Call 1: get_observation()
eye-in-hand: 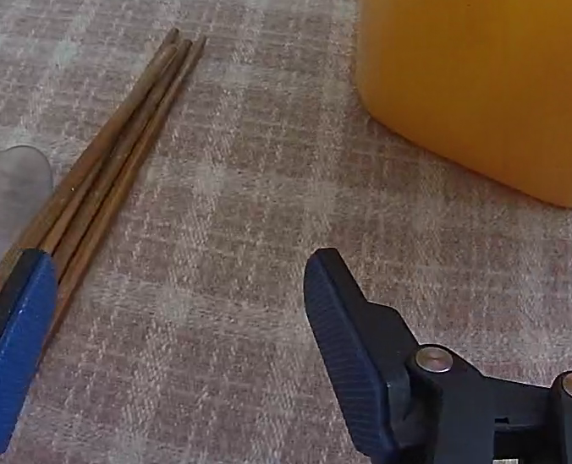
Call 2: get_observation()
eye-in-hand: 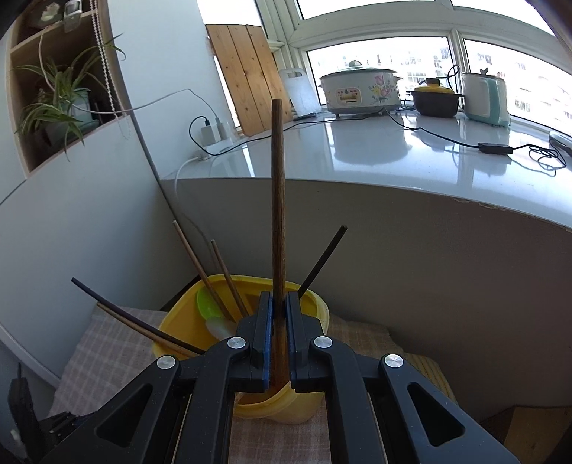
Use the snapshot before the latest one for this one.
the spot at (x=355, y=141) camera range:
19.5 cm
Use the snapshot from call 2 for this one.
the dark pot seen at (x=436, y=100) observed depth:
47.8 cm
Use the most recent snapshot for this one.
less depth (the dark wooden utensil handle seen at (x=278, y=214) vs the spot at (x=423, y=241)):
the dark wooden utensil handle seen at (x=278, y=214)
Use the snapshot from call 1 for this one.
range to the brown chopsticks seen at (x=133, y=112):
19.2 cm
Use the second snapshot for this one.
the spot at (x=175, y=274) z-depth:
61.7 cm
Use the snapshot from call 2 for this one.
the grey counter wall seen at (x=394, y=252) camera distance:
23.2 cm
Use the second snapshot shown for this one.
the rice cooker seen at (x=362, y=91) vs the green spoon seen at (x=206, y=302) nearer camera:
the green spoon
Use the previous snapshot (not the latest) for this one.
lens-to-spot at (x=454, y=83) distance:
15.3 cm
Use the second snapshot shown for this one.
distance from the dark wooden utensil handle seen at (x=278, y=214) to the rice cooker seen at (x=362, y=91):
63.0 cm
